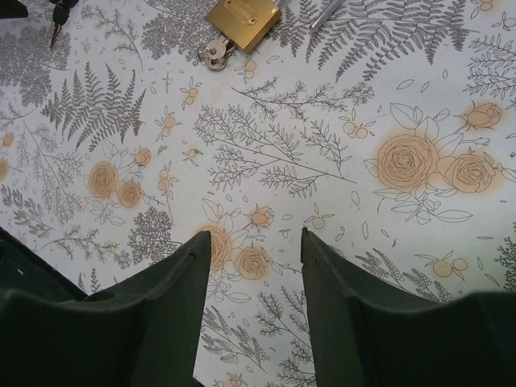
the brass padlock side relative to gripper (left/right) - Left.
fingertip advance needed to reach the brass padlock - 8.0 inches.
